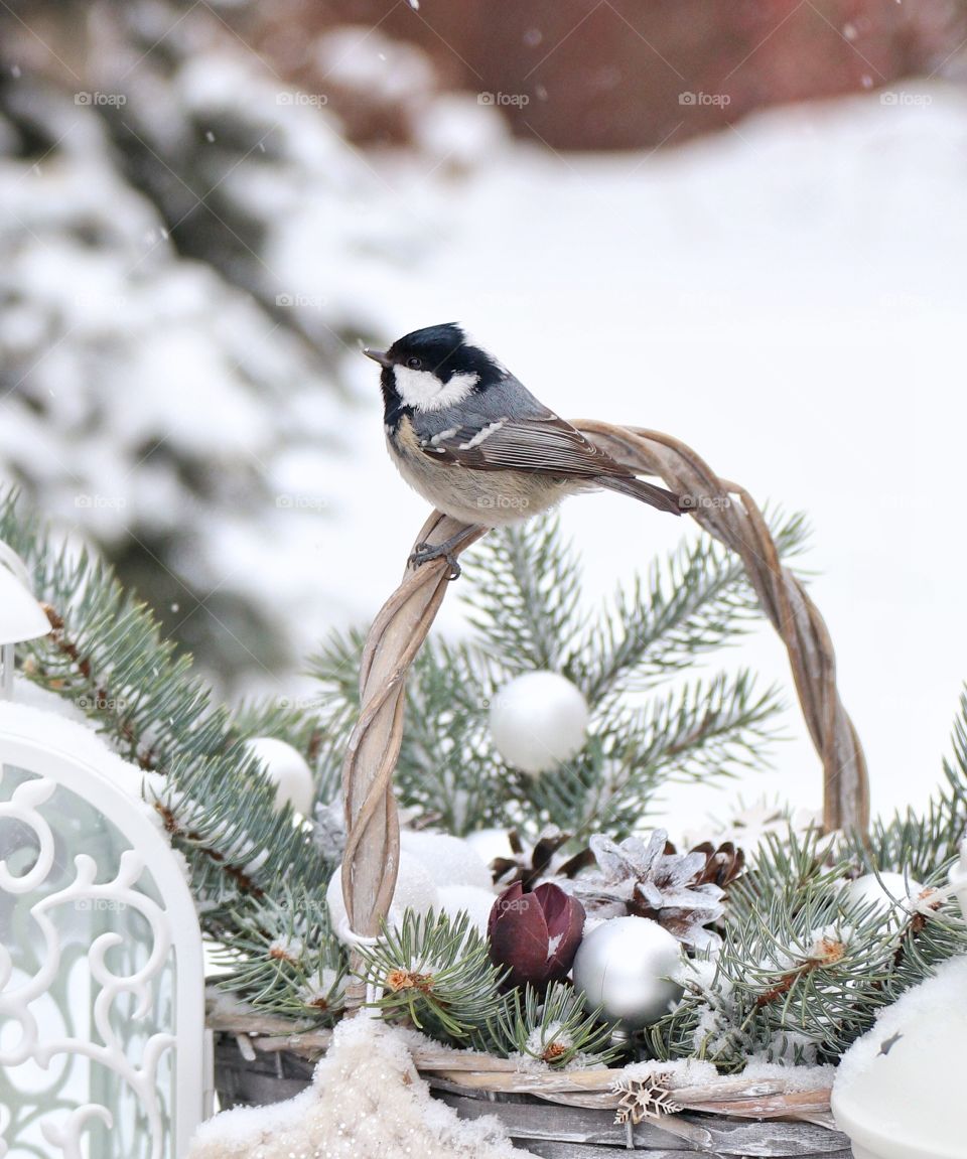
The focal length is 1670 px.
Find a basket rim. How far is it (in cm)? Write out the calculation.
Position in the image: (546, 1081)
Opposite edges: (208, 1026), (829, 1110)
Apparent size = sqrt((829 - 208)**2 + (1110 - 1026)**2) = 627 px
Real size ~ 18.3 cm
Depth = focal length * real size / apparent size = 1670 * 18.3 / 627 = 48.7 cm
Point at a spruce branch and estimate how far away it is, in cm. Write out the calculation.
Position in the image: (655, 753)
Opposite edges: (539, 814), (776, 693)
Apparent size = sqrt((776 - 539)**2 + (814 - 693)**2) = 266 px
Real size ~ 11.4 cm
Depth = focal length * real size / apparent size = 1670 * 11.4 / 266 = 71.6 cm
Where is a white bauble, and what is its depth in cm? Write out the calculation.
Position in the image: (629, 972)
Opposite edges: (599, 925), (659, 1018)
Apparent size = sqrt((659 - 599)**2 + (1018 - 925)**2) = 111 px
Real size ~ 3.4 cm
Depth = focal length * real size / apparent size = 1670 * 3.4 / 111 = 51.2 cm
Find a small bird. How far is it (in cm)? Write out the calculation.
Position in the image: (486, 438)
Opposite edges: (363, 352), (681, 513)
Apparent size = sqrt((681 - 363)**2 + (513 - 352)**2) = 356 px
Real size ~ 11.8 cm
Depth = focal length * real size / apparent size = 1670 * 11.8 / 356 = 55.4 cm
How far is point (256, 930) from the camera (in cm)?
55.0
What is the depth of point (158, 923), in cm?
52.4
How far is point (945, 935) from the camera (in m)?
0.484
